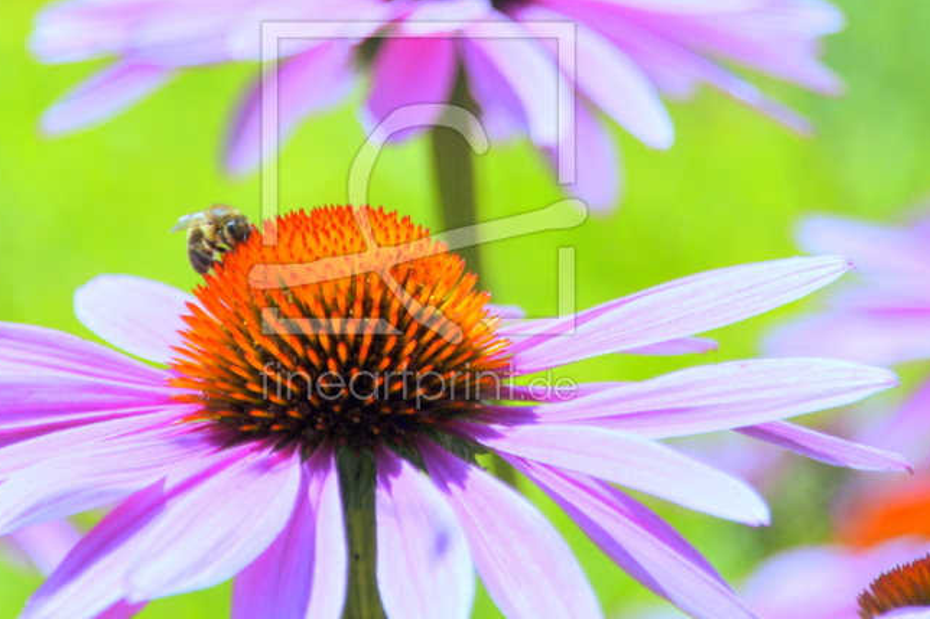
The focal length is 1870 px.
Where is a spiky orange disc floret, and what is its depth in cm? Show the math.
Location: (338, 334)
Edges: (185, 339), (494, 325)
Apparent size = sqrt((494 - 185)^2 + (339 - 325)^2) = 309 px
True size: about 3.4 cm
Distance from the camera = focal length * true size / apparent size = 1870 * 3.4 / 309 = 20.6 cm
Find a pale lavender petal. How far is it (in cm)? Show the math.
Location: (724, 396)
Edges: (536, 416), (897, 378)
Apparent size = sqrt((897 - 536)^2 + (416 - 378)^2) = 363 px
True size: about 3.6 cm
Distance from the camera = focal length * true size / apparent size = 1870 * 3.6 / 363 = 18.5 cm
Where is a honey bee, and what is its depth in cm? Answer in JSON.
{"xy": [213, 234], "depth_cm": 22.7}
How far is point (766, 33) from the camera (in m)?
0.28
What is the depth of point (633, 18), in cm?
27.7
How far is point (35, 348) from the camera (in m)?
0.20
